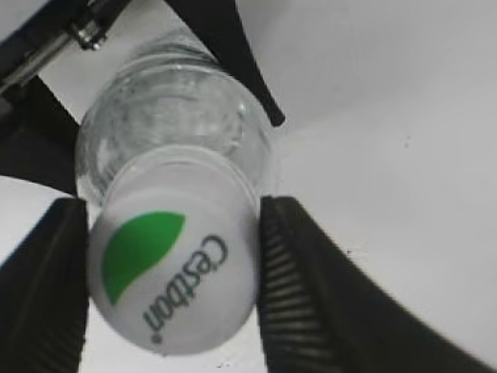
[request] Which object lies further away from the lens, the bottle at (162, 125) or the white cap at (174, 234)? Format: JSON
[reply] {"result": "bottle"}
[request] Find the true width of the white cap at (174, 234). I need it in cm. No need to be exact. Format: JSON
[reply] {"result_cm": 3}
